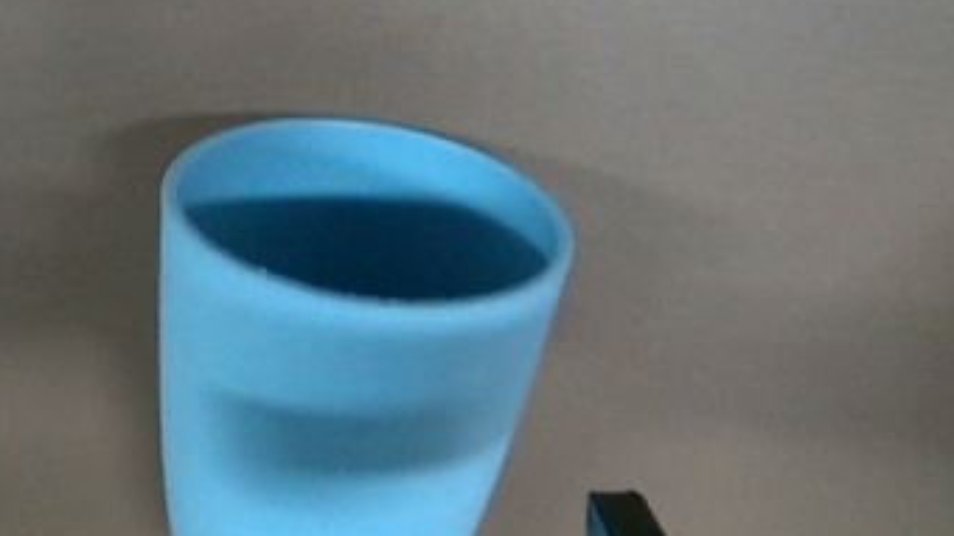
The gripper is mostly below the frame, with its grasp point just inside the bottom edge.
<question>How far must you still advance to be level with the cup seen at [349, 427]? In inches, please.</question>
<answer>1.3in</answer>
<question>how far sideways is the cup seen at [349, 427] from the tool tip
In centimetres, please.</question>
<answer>1.3cm to the right</answer>
